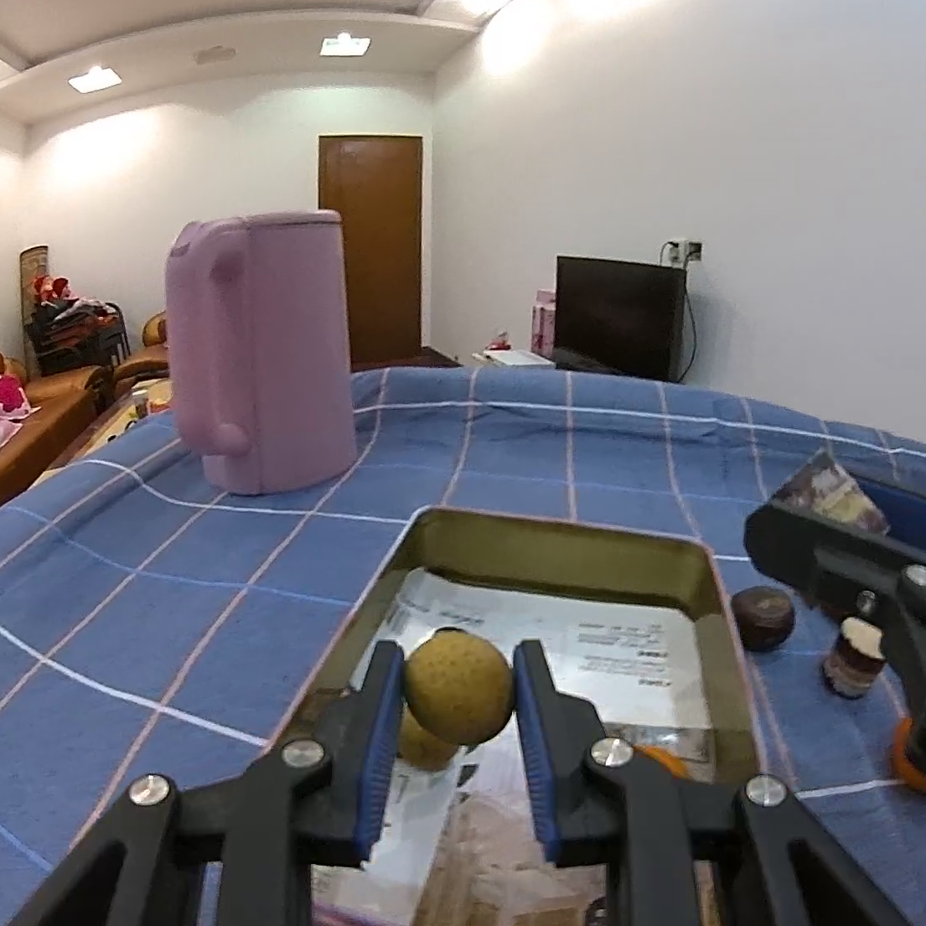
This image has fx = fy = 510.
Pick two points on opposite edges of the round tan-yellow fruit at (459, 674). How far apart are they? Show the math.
True span ≈ 2.7 cm
Edges: (459, 629), (459, 746)
Apparent span = 746 - 629 = 117 px
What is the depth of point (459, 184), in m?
3.184
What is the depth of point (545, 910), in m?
0.127
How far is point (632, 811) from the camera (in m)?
0.064
